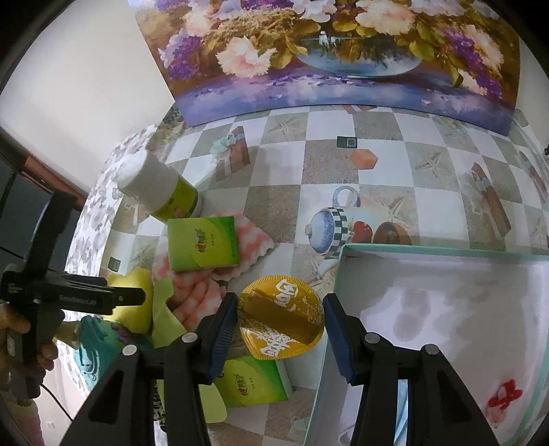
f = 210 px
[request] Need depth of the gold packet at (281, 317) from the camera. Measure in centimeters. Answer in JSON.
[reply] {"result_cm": 11.0}
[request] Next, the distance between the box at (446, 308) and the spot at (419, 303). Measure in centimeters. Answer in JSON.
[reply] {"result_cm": 3.0}
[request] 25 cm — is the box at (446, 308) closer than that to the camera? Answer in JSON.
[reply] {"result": true}
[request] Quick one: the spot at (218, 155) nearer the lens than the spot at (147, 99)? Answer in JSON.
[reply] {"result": true}
